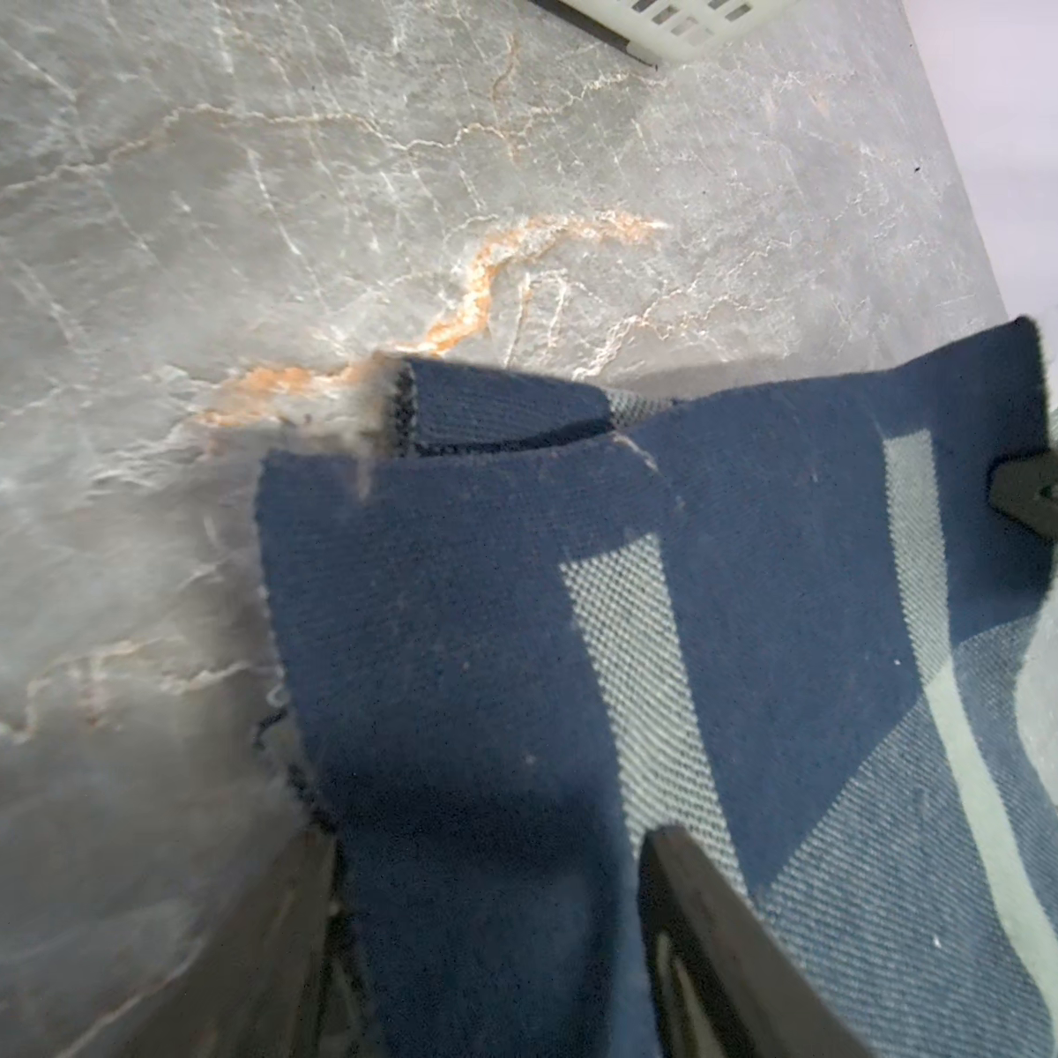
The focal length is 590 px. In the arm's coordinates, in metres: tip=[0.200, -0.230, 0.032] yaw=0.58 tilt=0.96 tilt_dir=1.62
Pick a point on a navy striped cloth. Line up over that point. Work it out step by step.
Navy striped cloth: pixel (727, 545)
Spot straight below the gripper: (416, 839)
Gap right in the image ≈ 0.074 m
Gap up in the image ≈ 0.059 m
Image right, in the arm's axes = (cos(yaw), sin(yaw)) = (cos(0.58), sin(0.58)) = (0.836, 0.548)
Image up, in the arm's axes = (-sin(yaw), cos(yaw)) = (-0.548, 0.836)
Move = gap right × image right + gap up × image up = 0.074 × (0.836, 0.548) + 0.059 × (-0.548, 0.836) = (0.030, 0.090) m
Goal = tip + move = (0.200, -0.230) + (0.030, 0.090) = (0.230, -0.140) m
Length of the move = √(0.030² + 0.090²) = 0.095 m
Already lined up (within 0.02 m)? 0.095 ≥ 0.02, so no
